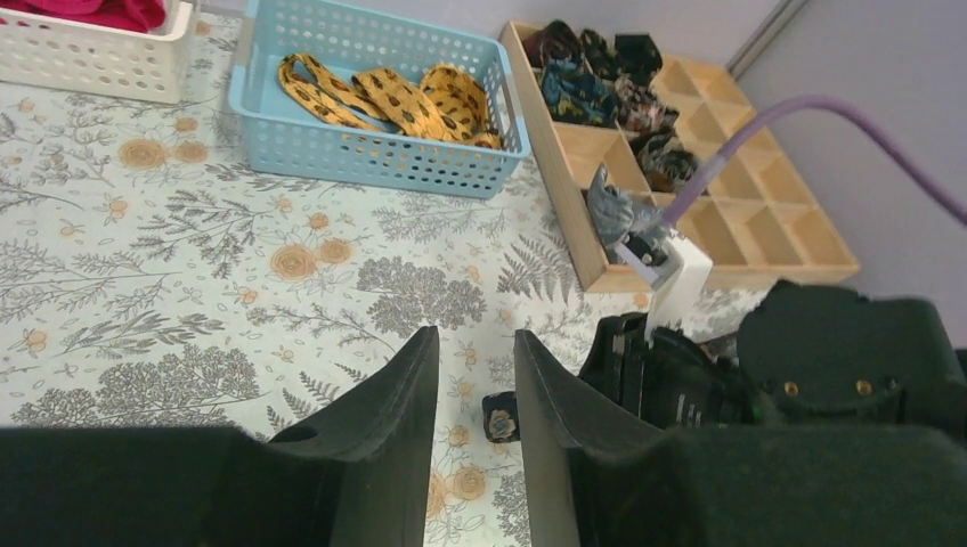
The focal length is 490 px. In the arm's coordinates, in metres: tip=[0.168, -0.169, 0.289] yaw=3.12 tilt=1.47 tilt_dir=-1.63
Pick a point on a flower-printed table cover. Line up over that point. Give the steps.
Flower-printed table cover: pixel (219, 287)
Spot straight below the gripper: (365, 499)
Offset right in the picture ≈ -0.149 m
Offset up in the picture ≈ 0.161 m
Picture right, in the arm's axes = (cos(yaw), sin(yaw)) = (cos(3.12), sin(3.12)) = (-1.000, 0.022)
Picture up, in the arm's axes = (-sin(yaw), cos(yaw)) = (-0.022, -1.000)
Move = offset right × picture right + offset up × picture up = -0.149 × (-1.000, 0.022) + 0.161 × (-0.022, -1.000) = (0.145, -0.164) m
New position = tip + move = (0.168, -0.169) + (0.145, -0.164) = (0.313, -0.333) m
Distance to move = √(0.145² + (-0.164)²) = 0.219 m
Lined up to begin with (within 0.02 m)? 0.219 ≥ 0.02, so no
